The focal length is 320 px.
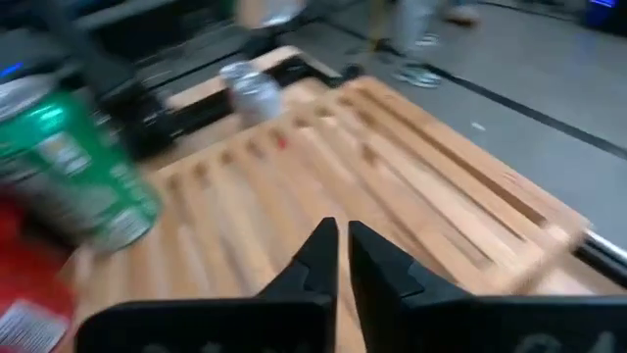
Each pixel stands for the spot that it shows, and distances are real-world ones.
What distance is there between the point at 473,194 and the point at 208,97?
60.9 centimetres

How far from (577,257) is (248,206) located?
0.363 meters

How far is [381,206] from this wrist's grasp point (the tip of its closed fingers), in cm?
13.5

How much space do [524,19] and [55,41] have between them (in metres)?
2.970

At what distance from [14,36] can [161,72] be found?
1.878 meters

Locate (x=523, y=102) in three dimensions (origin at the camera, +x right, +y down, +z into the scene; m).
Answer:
(1.164, -0.419, 1.795)

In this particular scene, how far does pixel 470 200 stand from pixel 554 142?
170.4cm

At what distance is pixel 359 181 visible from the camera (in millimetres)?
258

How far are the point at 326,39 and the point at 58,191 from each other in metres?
2.799

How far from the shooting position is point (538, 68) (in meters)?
1.990

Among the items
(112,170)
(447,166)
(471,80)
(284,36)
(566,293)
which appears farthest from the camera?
(284,36)

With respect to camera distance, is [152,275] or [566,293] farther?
[566,293]

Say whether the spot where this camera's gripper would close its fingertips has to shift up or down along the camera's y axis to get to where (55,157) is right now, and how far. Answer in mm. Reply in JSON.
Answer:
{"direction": "up", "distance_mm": 29}

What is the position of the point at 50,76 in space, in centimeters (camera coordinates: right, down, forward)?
(-68.2, -25.0, 79.3)

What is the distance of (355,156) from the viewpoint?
11.01 inches

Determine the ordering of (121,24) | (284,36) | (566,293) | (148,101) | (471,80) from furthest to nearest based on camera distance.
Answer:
(284,36) → (471,80) → (121,24) → (148,101) → (566,293)

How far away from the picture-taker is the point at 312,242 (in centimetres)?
8.4

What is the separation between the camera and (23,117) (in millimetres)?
167

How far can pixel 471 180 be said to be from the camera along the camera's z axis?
240 mm

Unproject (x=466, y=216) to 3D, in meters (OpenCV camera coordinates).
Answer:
(0.103, 0.028, 0.221)

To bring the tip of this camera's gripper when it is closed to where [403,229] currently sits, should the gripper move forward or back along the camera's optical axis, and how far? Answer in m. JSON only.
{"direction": "forward", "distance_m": 0.113}

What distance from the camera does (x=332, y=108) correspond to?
33.3 centimetres

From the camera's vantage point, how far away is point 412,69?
216.1 cm

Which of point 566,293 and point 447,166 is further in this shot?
point 566,293

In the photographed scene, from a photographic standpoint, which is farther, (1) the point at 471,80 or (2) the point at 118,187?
(1) the point at 471,80

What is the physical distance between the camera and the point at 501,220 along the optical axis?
0.214 meters

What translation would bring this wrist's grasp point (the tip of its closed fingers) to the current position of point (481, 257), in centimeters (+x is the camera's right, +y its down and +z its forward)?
(9.2, 3.3, 9.1)
